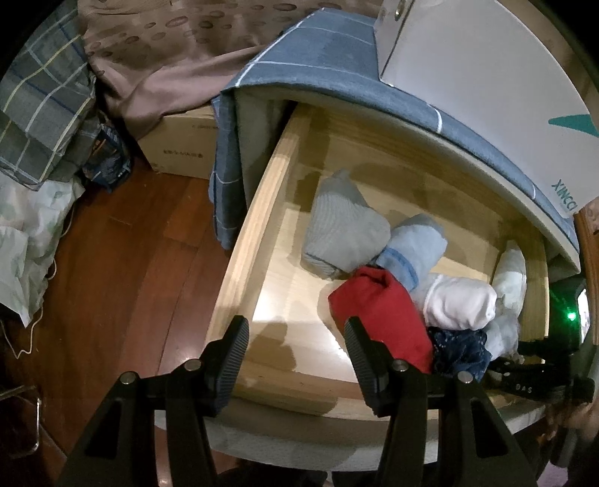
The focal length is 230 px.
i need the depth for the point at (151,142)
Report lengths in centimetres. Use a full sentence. From the lens, the point at (151,142) is about 44.3 cm away.
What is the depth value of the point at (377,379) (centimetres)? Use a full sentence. Seen from the camera, the point at (377,379) lies at a depth of 6.7 cm.
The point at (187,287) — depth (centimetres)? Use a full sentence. The range from the camera to the point at (187,287) is 50.0 cm.
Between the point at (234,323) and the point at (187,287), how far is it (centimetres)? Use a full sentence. The direct distance between the point at (187,287) and the point at (234,323) works out to 45.9 cm.
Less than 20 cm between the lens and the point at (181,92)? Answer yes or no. no
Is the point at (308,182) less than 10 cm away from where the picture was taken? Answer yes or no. no
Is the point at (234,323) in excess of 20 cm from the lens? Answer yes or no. no
